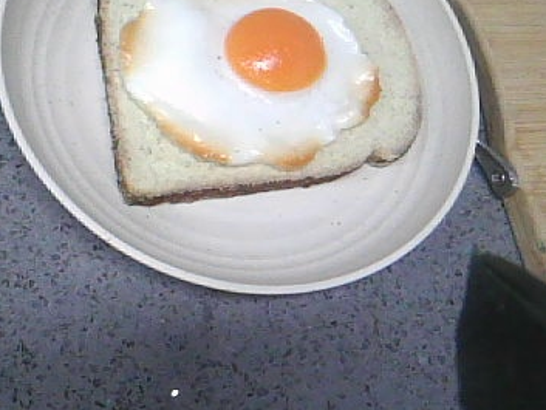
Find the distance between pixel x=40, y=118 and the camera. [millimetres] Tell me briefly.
Maybe 283 millimeters.

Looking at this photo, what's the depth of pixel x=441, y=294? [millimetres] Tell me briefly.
It's about 314 millimeters away.

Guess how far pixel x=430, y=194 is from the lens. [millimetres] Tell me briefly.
It's about 311 millimeters away.

